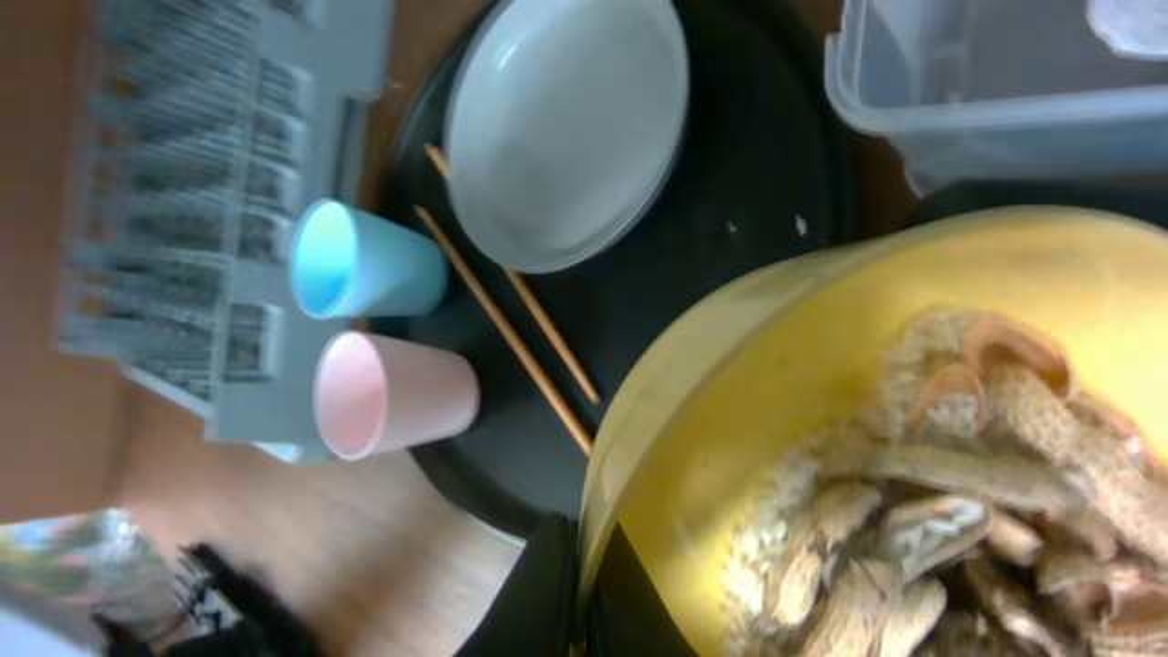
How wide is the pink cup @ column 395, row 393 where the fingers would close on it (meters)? about 0.067 meters
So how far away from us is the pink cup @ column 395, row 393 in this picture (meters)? about 0.343 meters
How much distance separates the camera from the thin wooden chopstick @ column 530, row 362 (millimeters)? about 378 millimeters
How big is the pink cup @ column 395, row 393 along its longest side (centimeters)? about 10.4 centimeters
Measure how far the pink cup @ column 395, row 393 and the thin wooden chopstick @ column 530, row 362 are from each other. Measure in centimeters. about 8.5 centimeters
